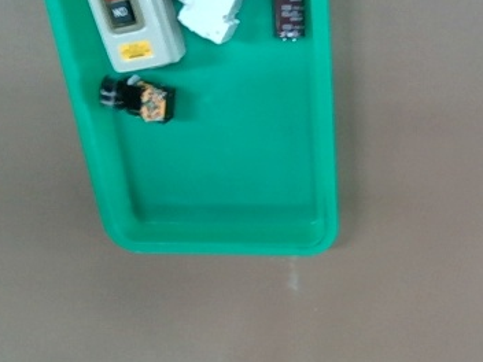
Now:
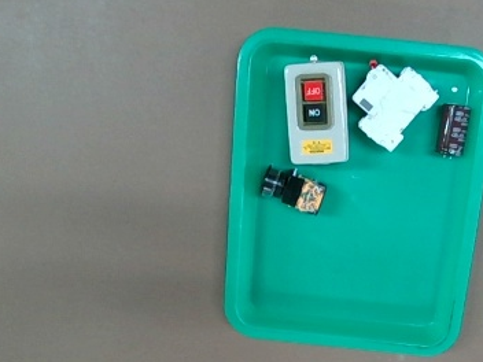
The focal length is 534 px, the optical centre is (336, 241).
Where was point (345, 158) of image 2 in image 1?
[170, 59]
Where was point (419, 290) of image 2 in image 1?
[295, 188]
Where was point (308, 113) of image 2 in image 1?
[113, 13]
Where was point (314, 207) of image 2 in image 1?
[160, 116]
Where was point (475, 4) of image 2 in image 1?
out of view
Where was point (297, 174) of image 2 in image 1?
[134, 82]
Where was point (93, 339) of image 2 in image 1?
[7, 265]
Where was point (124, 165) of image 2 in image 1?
out of view
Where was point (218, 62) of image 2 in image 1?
out of view
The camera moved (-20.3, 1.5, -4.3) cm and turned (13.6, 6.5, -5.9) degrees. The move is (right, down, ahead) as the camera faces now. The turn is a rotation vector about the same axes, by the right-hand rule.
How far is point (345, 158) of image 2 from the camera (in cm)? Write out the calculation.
Same point in image 1: (170, 59)
Lens distortion: small
With the camera's turn undone = (170, 59) rotated by (-13.6, -6.5, 5.9) degrees = (125, 169)
Disparity in x = 125 - 345 = -220 px
Pixels from centre = 125 - 336 = -211 px
Depth = (focal length × move right - pixels from centre × move ahead) / disparity = (534 × (-20.3) - (-211) × (-4.3)) / (-220) = (-10840.2 - 907.3) / (-220) = -11747.5 / (-220) = 53.4 cm
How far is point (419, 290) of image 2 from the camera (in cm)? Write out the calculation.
Same point in image 1: (295, 188)
Lens distortion: small
With the camera's turn undone = (295, 188) rotated by (-13.6, -6.5, 5.9) degrees = (232, 308)
Disparity in x = 232 - 419 = -187 px
Pixels from centre = 232 - 336 = -104 px
Depth = (focal length × move right - pixels from centre × move ahead) / disparity = (534 × (-20.3) - (-104) × (-4.3)) / (-187) = (-10840.2 - 447.2) / (-187) = -11287.4 / (-187) = 60.4 cm
